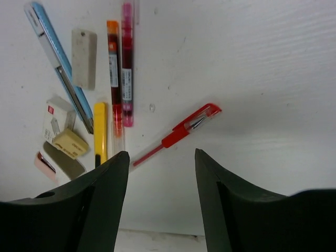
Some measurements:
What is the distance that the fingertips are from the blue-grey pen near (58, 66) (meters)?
0.153
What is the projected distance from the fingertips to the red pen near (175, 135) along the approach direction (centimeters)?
4.1
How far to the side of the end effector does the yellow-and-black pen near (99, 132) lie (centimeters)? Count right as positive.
-7.0
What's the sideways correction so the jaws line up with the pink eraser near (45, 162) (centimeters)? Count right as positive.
-15.1
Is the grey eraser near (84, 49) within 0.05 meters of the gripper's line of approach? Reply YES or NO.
NO.
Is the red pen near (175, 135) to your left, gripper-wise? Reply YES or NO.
NO.
